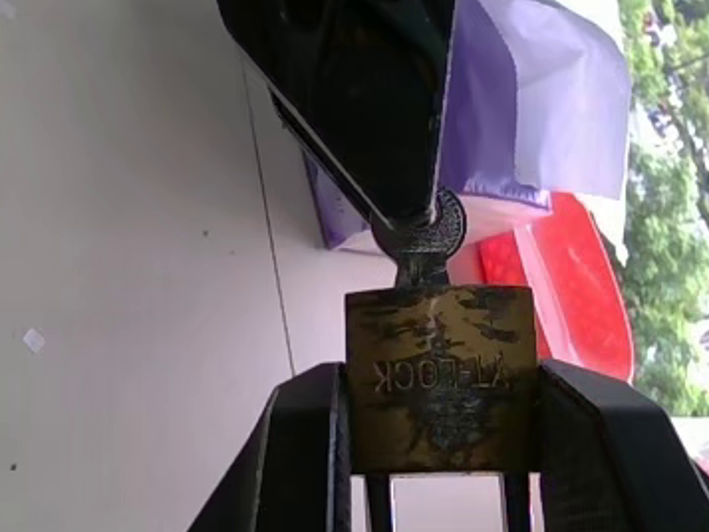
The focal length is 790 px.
### Depth to the brass padlock at (441, 380), please. (in mm) Reply in plain English.
The brass padlock at (441, 380) sits about 94 millimetres away.

### So how far away from us is the key at (425, 239) in this picture in mm? Reply in plain English.
Roughly 105 millimetres from the viewpoint.

### Has the point at (521, 403) got more than 46 millimetres of space between it and the camera?
yes

### need distance the key at (425, 239) to the point at (418, 94)
(in mm) Reply in plain English.
About 20 millimetres, straight-line.

### What's the as-the-crow-flies distance from the brass padlock at (441, 380) to the point at (273, 419) in mm? Reply in plain English.
24 millimetres

